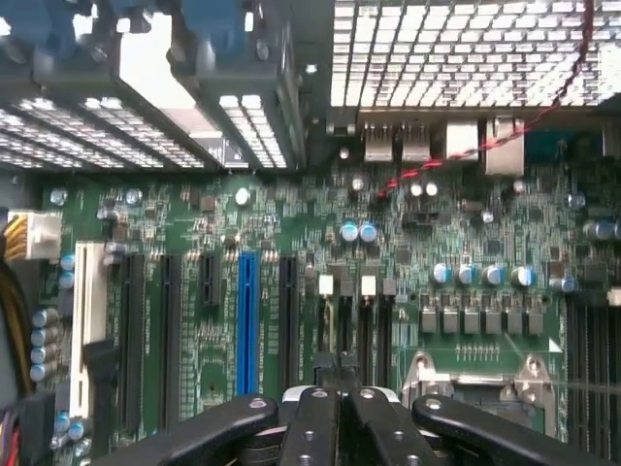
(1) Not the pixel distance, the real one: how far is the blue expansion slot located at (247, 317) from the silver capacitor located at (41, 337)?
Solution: Around 0.108 m, point to point.
